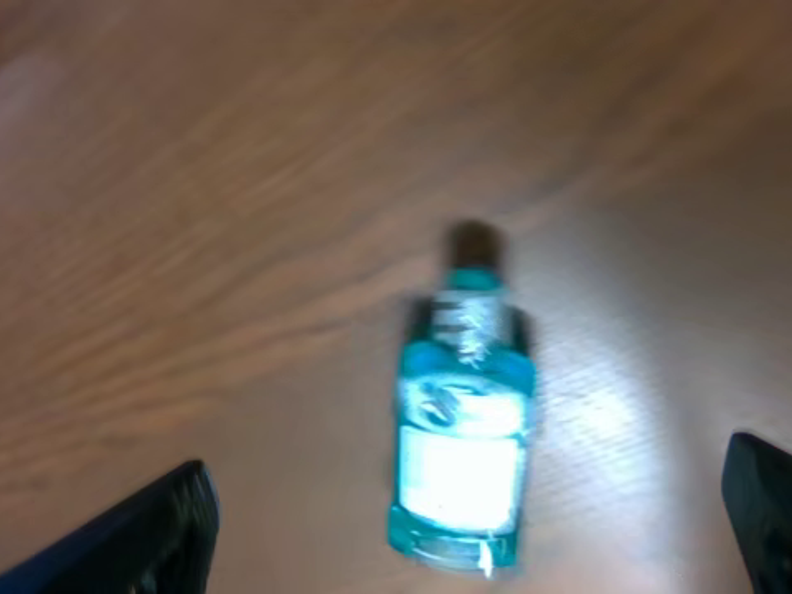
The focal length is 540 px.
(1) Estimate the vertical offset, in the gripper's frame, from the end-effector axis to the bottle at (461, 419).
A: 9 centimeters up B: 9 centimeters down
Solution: B: 9 centimeters down
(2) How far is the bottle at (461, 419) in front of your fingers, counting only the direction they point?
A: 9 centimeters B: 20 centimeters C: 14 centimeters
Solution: C: 14 centimeters
